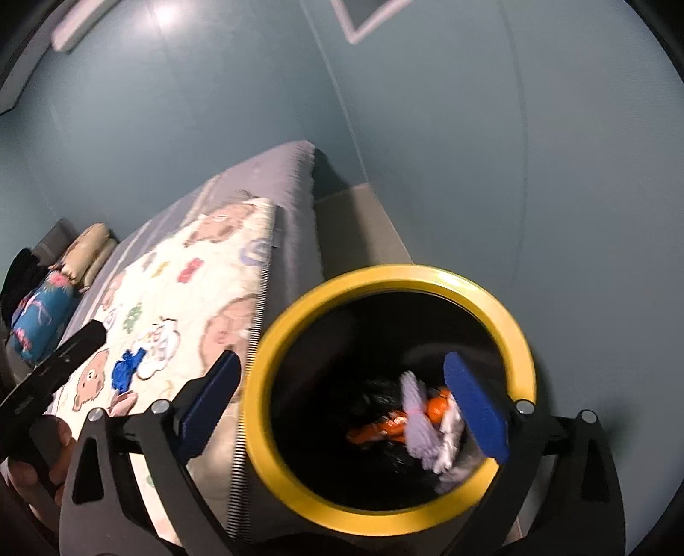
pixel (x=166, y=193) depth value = 1.52 meters.
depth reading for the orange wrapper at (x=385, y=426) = 0.35 meters.
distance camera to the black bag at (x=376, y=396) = 0.36 meters.
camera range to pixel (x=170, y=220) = 1.20 meters.
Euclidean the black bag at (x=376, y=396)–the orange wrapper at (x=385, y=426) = 0.05 meters.
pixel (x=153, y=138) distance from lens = 1.24 meters.
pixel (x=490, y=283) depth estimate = 0.38 meters.
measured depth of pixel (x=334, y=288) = 0.31 meters.
